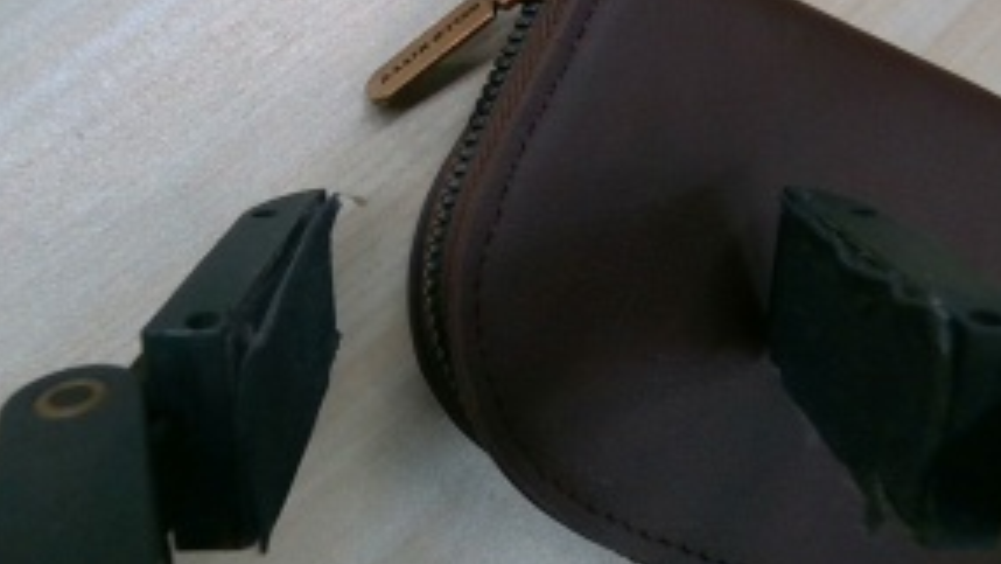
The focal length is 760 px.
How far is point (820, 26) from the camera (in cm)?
11.5
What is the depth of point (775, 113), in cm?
11.3
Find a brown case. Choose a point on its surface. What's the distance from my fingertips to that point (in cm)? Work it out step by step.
Where the fingertips would meet: pixel (558, 236), depth ≈ 11.4 cm
Brown case: pixel (687, 92), depth ≈ 11.0 cm
Ahead = object depth − fingertip depth = 11.0 − 11.4 = -0.4 cm
Right of the fingertips ≈ 1.9 cm
Down from the fingertips ≈ -2.1 cm
Distance = √(ahead² + right² + down²) = √((-0.4)² + 1.9² + (-2.1)²) = 2.9 cm
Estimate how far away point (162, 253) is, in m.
0.11
